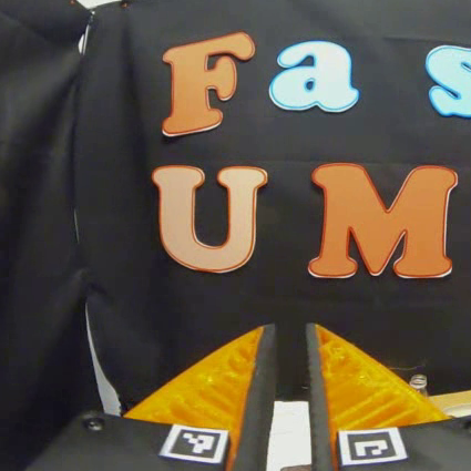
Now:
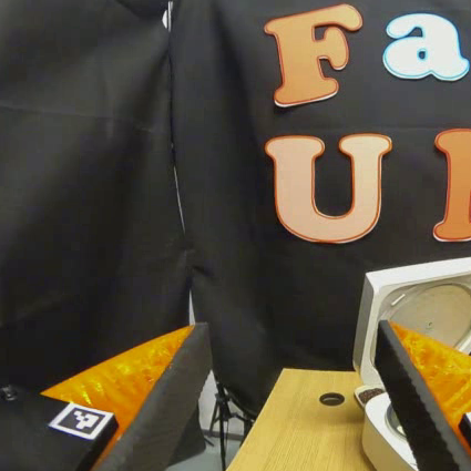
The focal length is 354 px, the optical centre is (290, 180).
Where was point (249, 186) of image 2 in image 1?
[142, 212]
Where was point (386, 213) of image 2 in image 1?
[261, 246]
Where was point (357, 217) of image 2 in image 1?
[232, 249]
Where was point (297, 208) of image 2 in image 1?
[179, 236]
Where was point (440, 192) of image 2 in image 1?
[316, 227]
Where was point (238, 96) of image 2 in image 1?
[136, 123]
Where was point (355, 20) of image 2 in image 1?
[247, 49]
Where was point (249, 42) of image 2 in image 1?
[150, 70]
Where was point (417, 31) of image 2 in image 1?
[309, 60]
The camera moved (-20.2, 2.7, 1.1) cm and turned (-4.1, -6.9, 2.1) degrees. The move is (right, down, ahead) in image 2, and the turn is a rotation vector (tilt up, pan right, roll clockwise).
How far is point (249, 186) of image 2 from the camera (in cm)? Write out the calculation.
Same point in image 1: (142, 212)
Lens distortion: too large to triangulate
Depth ~ 100.3 cm
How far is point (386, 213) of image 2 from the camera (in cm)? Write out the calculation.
Same point in image 1: (261, 246)
Lens distortion: too large to triangulate
Depth ~ 85.5 cm
